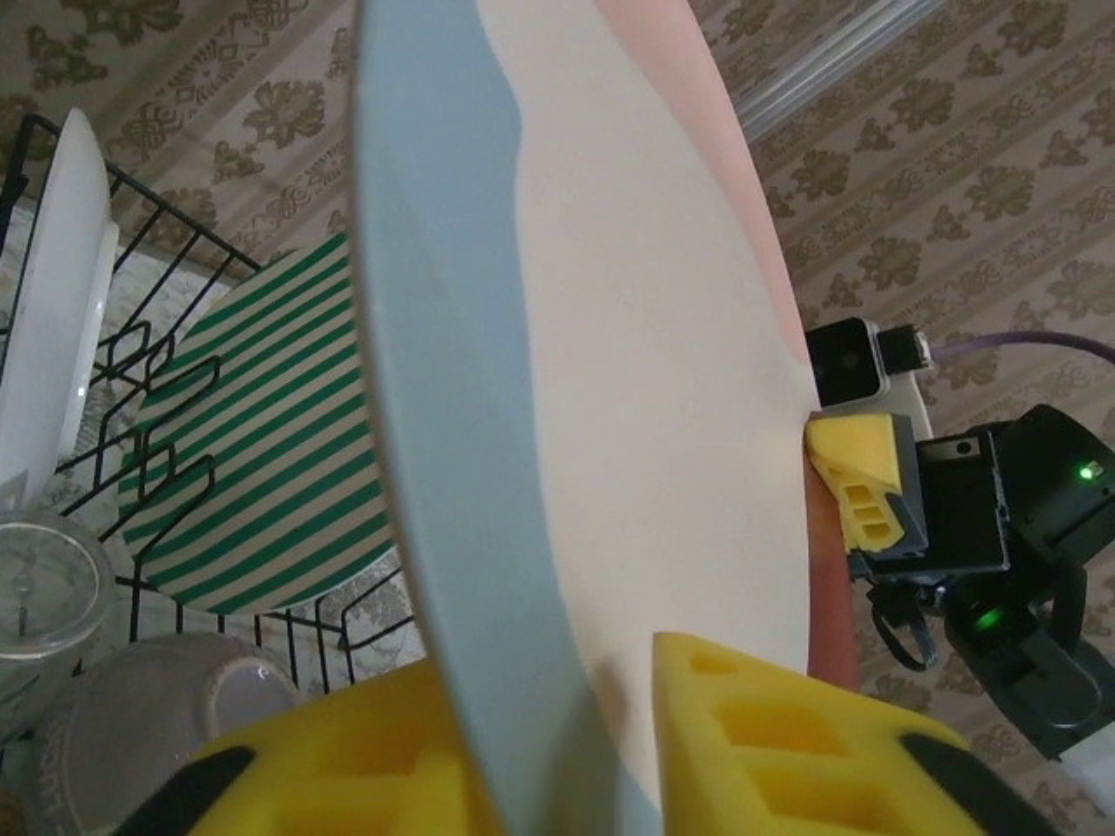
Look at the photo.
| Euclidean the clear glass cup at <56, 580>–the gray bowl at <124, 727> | 6.6 centimeters |
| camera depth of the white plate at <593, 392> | 12.3 centimeters |
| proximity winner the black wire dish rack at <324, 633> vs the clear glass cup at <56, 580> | the clear glass cup |
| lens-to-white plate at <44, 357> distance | 24.2 centimeters |
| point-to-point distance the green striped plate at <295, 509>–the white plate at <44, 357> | 13.7 centimeters |
